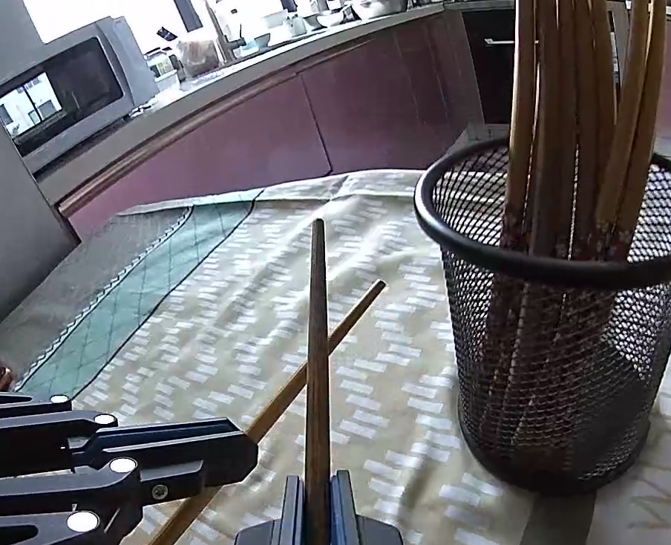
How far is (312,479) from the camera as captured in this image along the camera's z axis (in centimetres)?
11.1

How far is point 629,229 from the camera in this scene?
4.77 inches

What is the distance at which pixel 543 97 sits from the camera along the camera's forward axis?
0.14 metres

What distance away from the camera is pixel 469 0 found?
2.00 m

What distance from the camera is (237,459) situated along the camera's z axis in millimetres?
140

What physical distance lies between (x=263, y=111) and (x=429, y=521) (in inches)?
40.91

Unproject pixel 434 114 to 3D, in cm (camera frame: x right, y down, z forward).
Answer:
(45.5, -74.9, 200.7)

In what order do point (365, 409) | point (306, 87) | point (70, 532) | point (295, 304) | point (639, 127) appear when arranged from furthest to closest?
point (306, 87), point (295, 304), point (365, 409), point (639, 127), point (70, 532)

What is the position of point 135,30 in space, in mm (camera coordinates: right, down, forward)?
(-713, -960, 1437)

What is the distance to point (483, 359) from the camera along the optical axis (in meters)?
0.13

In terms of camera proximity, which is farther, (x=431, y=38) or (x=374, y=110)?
(x=431, y=38)

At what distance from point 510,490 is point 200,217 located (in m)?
0.38

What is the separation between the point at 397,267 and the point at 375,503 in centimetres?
15.1

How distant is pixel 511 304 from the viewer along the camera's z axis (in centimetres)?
10.5

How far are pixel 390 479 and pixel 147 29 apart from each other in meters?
1.83

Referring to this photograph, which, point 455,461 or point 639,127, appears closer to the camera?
point 639,127

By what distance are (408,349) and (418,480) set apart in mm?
72

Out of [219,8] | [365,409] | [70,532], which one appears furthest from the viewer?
[219,8]

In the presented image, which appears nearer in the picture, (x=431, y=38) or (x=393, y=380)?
(x=393, y=380)

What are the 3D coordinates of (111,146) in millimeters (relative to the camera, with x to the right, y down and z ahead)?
(-382, -240, 716)

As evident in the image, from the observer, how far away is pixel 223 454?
0.14 metres

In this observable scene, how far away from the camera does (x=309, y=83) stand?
1.19 metres

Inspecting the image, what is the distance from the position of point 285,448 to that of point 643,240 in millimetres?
164
